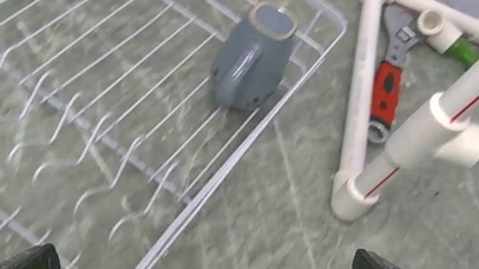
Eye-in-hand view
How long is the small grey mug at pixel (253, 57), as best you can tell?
That's around 10 centimeters.

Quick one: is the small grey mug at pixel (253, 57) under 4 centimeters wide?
no

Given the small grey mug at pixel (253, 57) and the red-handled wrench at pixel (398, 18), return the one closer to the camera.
The small grey mug.

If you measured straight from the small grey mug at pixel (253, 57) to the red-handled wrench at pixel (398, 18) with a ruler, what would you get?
About 33 centimeters.

